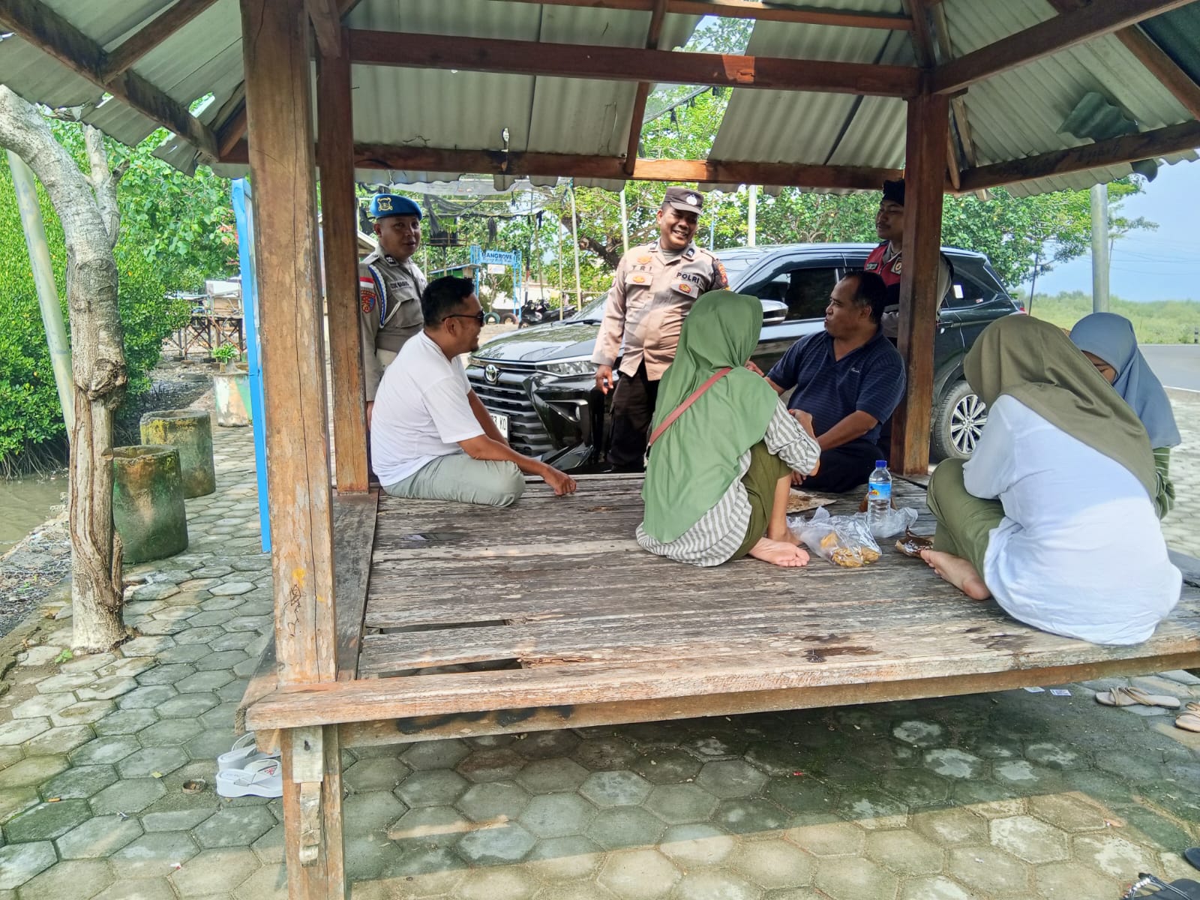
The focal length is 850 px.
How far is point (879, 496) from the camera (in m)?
3.758
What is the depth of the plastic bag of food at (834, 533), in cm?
333.8
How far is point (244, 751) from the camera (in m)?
3.031
